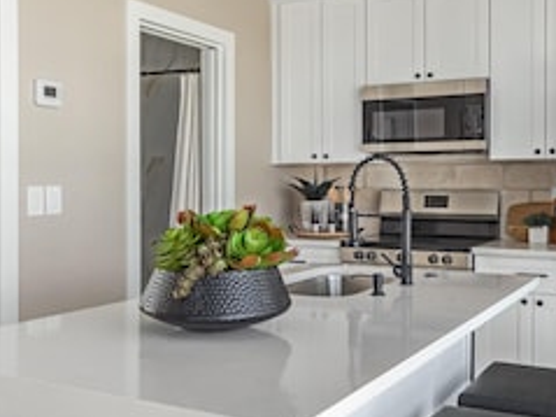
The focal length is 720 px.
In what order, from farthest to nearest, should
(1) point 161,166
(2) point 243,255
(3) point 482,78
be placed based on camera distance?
(1) point 161,166
(3) point 482,78
(2) point 243,255

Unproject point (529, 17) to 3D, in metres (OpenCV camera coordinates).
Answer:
(1.37, -1.04, 3.80)

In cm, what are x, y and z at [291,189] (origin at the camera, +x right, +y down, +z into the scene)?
(10, -13, 488)

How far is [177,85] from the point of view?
4584 millimetres

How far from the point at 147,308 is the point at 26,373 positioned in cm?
34

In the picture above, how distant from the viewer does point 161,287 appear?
155 centimetres

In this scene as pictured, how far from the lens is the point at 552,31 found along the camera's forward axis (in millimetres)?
3738

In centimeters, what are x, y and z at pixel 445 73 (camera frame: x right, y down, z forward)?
(97, -78, 405)

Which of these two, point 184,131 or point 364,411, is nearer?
point 364,411

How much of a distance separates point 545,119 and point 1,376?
3.28m

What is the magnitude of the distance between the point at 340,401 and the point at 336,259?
320 cm

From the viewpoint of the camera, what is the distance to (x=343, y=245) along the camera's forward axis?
4.21m

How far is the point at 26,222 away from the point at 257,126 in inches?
73.9

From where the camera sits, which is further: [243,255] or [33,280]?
[33,280]

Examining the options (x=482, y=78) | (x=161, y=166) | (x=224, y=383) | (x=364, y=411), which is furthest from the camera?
(x=161, y=166)

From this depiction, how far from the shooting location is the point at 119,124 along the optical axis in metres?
3.39

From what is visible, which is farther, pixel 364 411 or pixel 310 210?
pixel 310 210

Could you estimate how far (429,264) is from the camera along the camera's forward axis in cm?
387

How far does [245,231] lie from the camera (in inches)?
61.4

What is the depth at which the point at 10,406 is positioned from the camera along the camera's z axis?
1264 mm

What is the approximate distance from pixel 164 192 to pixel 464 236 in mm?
1921

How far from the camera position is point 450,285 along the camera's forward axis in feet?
7.17

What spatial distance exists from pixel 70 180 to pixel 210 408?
227 cm
